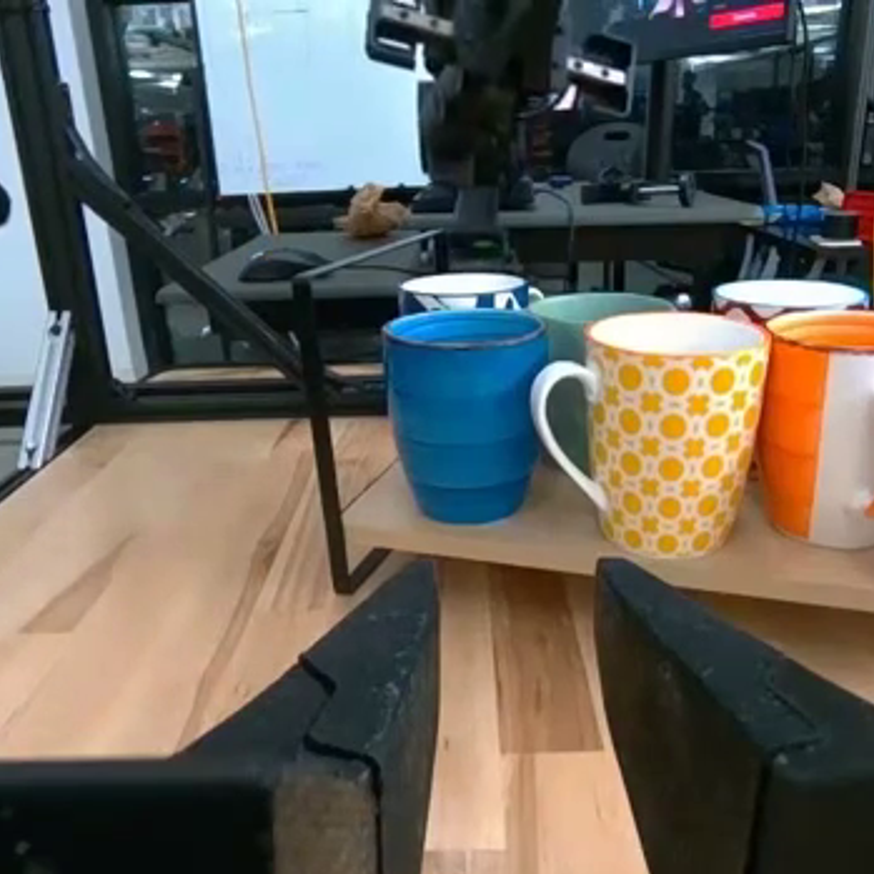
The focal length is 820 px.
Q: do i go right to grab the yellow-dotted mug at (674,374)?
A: Yes.
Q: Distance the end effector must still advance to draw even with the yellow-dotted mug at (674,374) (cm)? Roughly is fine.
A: Around 25 centimetres.
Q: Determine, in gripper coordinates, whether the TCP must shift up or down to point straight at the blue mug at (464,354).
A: Down.
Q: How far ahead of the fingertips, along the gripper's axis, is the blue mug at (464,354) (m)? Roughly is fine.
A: Around 0.29 metres.
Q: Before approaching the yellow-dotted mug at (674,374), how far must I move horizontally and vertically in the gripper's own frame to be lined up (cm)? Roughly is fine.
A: Right 9 centimetres, down 4 centimetres.
